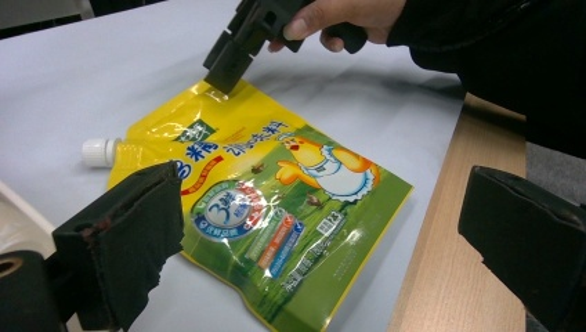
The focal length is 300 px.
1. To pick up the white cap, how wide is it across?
Roughly 0.023m
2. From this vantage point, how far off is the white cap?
Roughly 0.204m
